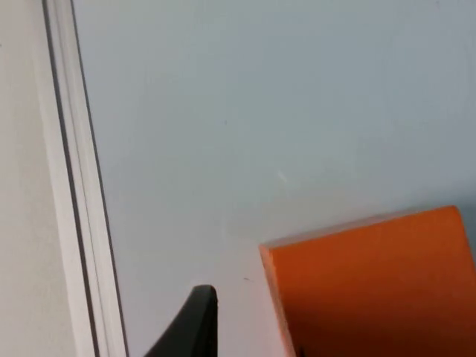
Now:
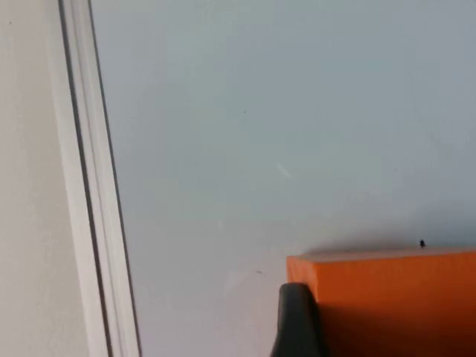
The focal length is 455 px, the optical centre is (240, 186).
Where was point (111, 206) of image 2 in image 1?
[97, 211]
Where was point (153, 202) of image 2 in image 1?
[138, 207]
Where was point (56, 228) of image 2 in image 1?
[45, 233]
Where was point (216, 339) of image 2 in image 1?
hidden
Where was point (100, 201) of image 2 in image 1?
[86, 207]
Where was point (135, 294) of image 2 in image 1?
[122, 296]
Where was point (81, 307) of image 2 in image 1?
[70, 309]
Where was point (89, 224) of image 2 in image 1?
[77, 229]
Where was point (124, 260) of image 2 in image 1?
[110, 264]
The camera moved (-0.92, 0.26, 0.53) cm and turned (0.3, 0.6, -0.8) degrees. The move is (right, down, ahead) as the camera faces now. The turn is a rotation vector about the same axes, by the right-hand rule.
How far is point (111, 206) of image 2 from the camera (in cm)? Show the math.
Same point in image 1: (97, 211)
Lens distortion: small
With the camera's turn undone = (97, 211) rotated by (-0.3, -0.6, 0.8) degrees = (91, 211)
Disparity in x = 91 - 111 = -20 px
Pixels from centre = 91 - 240 = -149 px
Depth = (focal length * move right - pixels from centre * move ahead) / disparity = (455 * (-0.92) - (-149) * 0.53) / (-20) = (-418.6 - (-78.97)) / (-20) = -339.63 / (-20) = 17.0 cm
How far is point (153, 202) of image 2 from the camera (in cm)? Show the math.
Same point in image 1: (138, 207)
Lens distortion: small
With the camera's turn undone = (138, 207) rotated by (-0.3, -0.6, 0.8) degrees = (133, 208)
Disparity in x = 133 - 153 = -20 px
Pixels from centre = 133 - 240 = -107 px
Depth = (focal length * move right - pixels from centre * move ahead) / disparity = (455 * (-0.92) - (-107) * 0.53) / (-20) = (-418.6 - (-56.71)) / (-20) = -361.89 / (-20) = 18.1 cm
